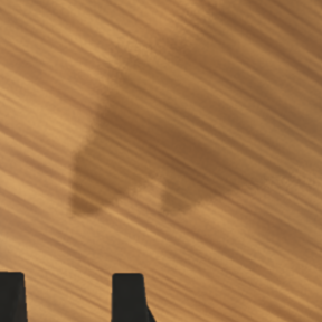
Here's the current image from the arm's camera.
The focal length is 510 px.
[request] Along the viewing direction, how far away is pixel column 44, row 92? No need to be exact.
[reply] Looks like 15 cm.
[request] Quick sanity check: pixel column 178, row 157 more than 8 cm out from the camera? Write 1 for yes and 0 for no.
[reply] 1
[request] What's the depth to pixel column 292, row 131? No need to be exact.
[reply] Maybe 16 cm.
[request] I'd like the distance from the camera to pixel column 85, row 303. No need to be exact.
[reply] Pixel column 85, row 303 sits about 17 cm away.
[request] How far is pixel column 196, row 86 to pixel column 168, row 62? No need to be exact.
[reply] ~1 cm
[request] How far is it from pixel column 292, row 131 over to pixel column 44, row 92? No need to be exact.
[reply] Roughly 8 cm.
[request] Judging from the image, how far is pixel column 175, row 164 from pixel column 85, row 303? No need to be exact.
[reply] 6 cm
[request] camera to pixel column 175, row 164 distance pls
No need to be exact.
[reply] The camera is 16 cm from pixel column 175, row 164.
